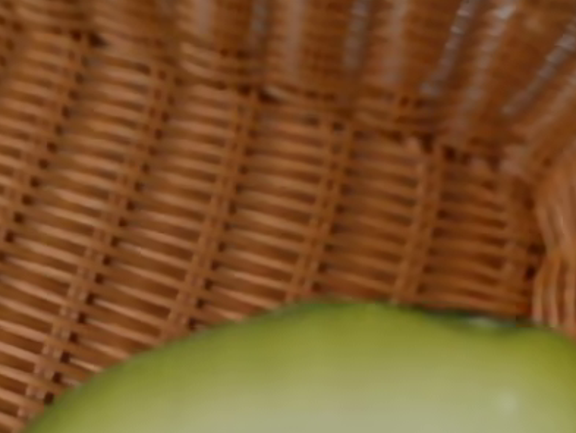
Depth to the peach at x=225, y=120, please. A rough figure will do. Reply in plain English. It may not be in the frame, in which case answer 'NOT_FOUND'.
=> NOT_FOUND
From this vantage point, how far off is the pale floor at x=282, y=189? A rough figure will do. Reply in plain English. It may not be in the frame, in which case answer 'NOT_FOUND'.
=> NOT_FOUND
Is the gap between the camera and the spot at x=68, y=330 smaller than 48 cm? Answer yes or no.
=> Yes.
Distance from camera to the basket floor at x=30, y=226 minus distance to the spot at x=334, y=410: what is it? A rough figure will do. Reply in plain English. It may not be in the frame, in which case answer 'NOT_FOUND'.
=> Roughly 14 cm farther from the camera.
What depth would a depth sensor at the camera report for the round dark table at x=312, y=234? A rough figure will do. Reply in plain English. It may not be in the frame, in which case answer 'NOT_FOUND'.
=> NOT_FOUND
